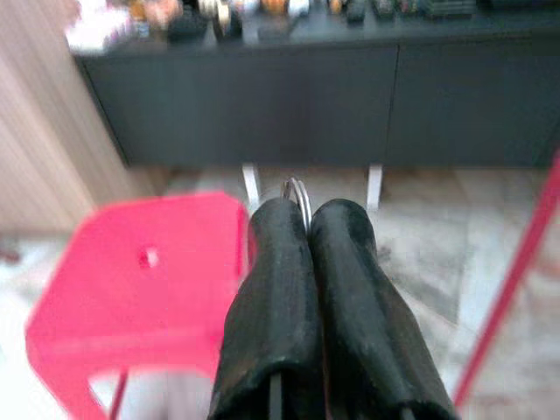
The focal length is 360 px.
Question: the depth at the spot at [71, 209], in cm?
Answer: about 98.3 centimeters

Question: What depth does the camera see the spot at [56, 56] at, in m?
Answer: about 0.809 meters

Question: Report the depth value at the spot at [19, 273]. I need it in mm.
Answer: about 1082 millimeters

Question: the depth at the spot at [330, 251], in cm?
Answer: about 7.6 centimeters

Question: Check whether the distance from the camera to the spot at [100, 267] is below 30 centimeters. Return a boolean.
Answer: false

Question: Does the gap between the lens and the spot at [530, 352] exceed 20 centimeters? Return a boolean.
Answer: true

